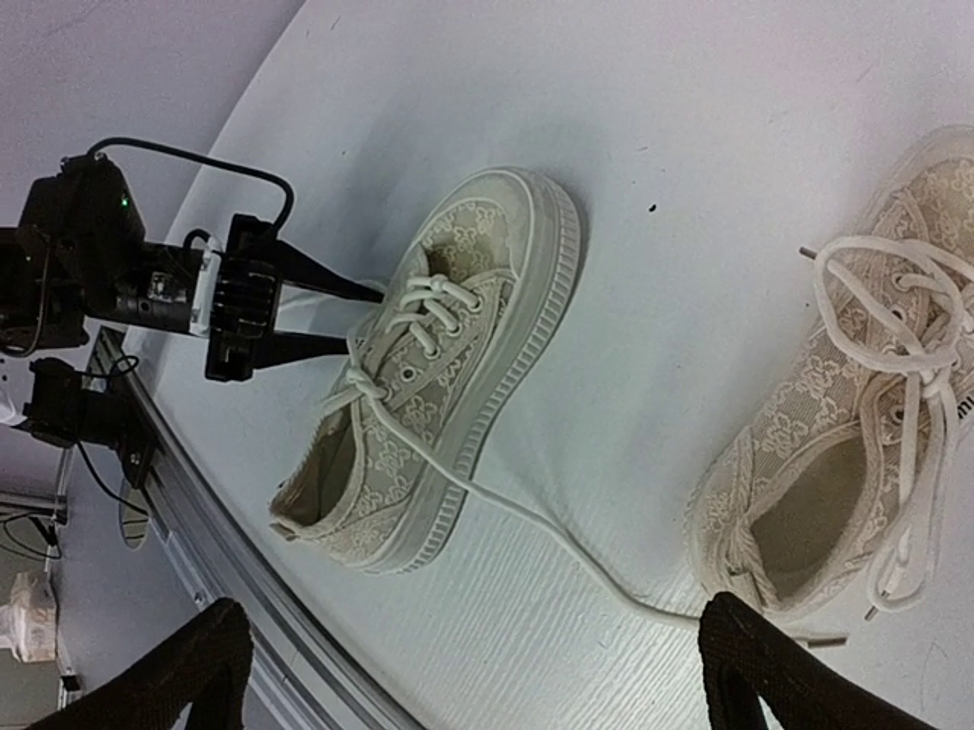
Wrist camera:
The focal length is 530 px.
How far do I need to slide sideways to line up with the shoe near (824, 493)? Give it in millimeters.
113 mm right, approximately.
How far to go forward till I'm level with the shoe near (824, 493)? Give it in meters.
About 0.049 m.
